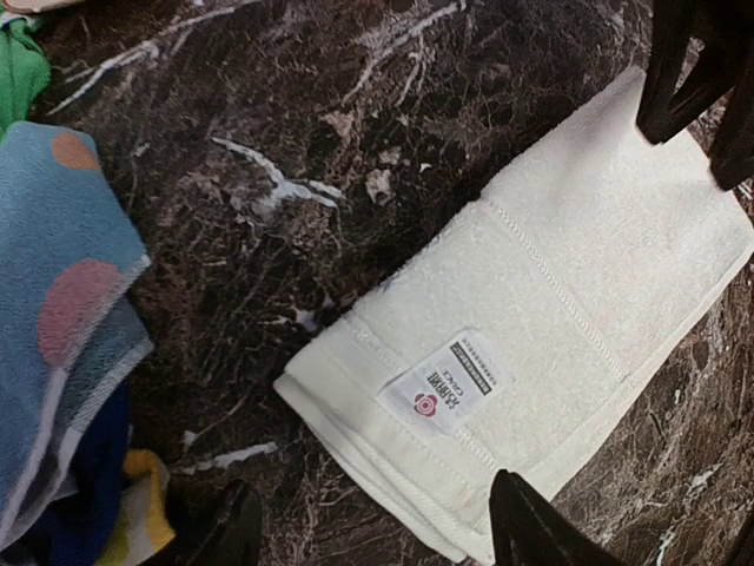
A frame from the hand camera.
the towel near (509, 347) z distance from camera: 155 mm
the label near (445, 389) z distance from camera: 152 mm
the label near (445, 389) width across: 41 mm
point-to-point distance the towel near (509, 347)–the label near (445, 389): 31 mm
